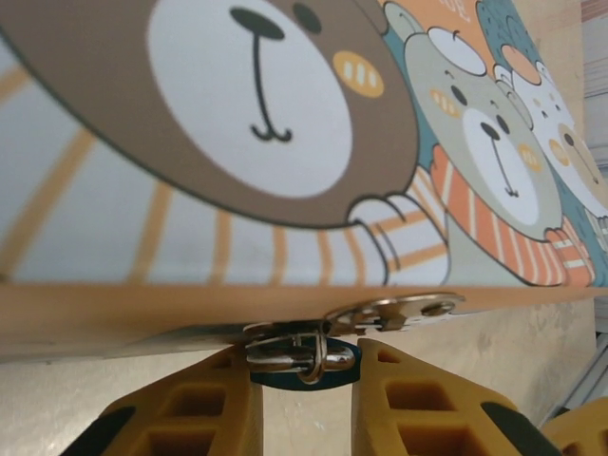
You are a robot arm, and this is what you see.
The z-distance from the camera to the bear tin located at 285,142 is two inches.
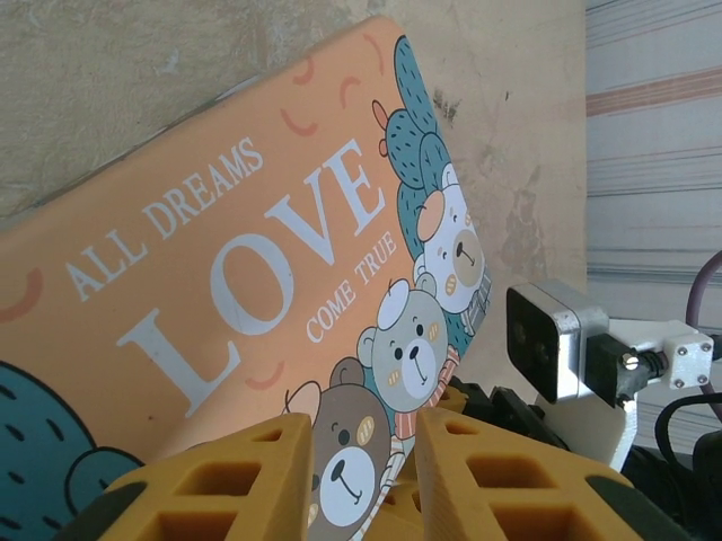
The z-distance from the camera to the spot at pixel 700,151 is twenty inches.
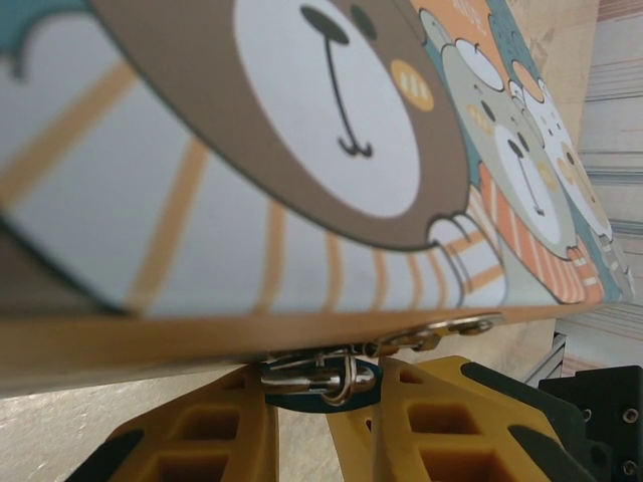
The z-distance from the camera to the spot at pixel 75,408 is five inches.
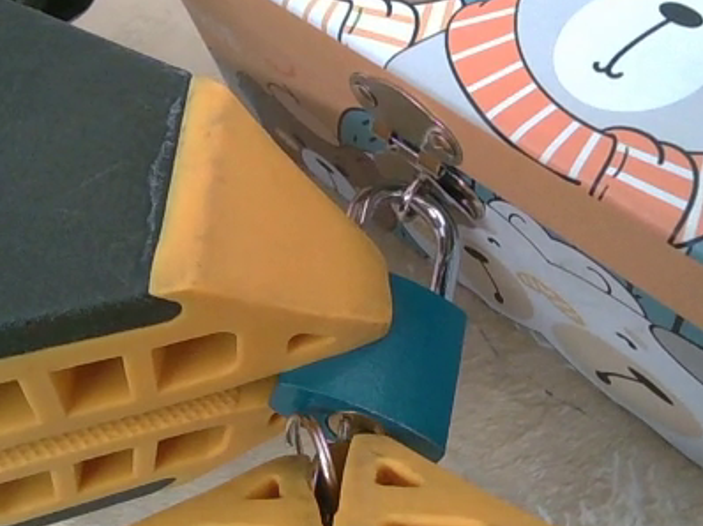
The z-distance from the camera to the padlock located at 378,364 is four inches.
